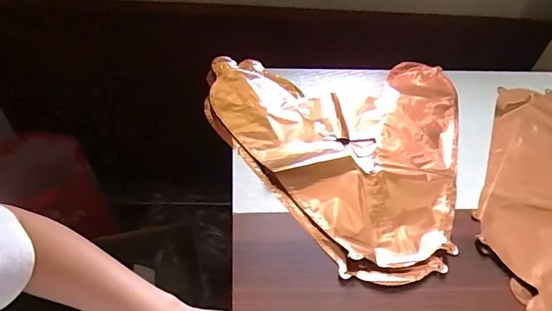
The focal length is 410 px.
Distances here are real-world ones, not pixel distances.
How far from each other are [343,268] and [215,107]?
0.995ft

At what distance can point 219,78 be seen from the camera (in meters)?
0.65

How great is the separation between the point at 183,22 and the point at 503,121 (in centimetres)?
65.6

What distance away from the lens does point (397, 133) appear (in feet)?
2.07

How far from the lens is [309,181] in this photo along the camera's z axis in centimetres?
53.6

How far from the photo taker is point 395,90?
690 millimetres

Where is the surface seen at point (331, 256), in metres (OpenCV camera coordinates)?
(0.065, 0.118, 0.484)

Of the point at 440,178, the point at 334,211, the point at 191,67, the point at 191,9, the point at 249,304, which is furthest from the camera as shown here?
the point at 191,67

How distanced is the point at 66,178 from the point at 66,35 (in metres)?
0.39

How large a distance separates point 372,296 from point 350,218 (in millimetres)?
96

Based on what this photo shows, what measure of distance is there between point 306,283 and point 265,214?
0.10 meters

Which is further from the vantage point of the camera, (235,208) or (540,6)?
(540,6)

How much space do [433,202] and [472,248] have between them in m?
0.07

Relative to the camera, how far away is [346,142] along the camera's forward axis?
1.967 feet

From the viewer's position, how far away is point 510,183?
57.9 centimetres

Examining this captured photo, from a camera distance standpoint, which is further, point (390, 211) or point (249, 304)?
point (390, 211)

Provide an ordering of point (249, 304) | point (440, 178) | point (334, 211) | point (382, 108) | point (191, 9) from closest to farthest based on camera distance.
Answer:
point (249, 304), point (334, 211), point (440, 178), point (382, 108), point (191, 9)

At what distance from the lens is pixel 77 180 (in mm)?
1148

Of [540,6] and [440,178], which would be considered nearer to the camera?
[440,178]

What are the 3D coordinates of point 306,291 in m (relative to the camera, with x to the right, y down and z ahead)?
(0.034, 0.152, 0.463)

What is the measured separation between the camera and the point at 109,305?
40.4 cm

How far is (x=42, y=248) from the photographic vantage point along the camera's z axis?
0.41 metres

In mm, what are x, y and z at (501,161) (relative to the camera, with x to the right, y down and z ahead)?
(331, 9, 610)
